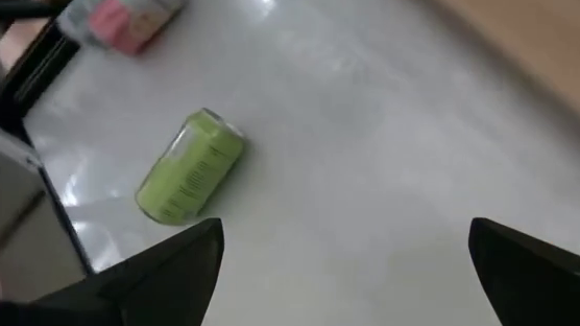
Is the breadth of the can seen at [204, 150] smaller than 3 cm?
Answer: no
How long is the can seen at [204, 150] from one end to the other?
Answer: about 12.2 cm
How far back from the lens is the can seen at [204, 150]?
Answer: about 33.4 cm
